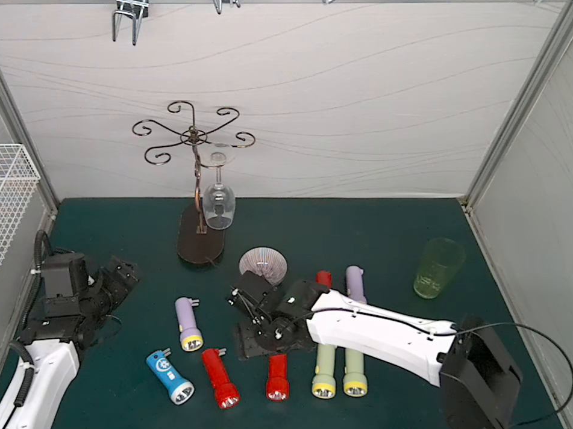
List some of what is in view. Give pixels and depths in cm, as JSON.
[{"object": "blue flashlight", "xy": [179, 391], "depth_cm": 85.4}, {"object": "red flashlight", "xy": [226, 394], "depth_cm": 86.2}, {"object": "clear wine glass", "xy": [217, 198], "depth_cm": 91.2}, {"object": "green translucent cup", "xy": [443, 255], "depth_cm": 98.4}, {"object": "dark metal cup stand", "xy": [198, 139], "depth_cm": 91.8}]
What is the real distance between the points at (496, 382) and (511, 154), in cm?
82.2
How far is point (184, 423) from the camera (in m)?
0.869
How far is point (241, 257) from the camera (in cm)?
104.9
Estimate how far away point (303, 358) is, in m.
0.927
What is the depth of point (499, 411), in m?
0.487
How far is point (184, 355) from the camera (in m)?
0.937
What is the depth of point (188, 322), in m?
0.967
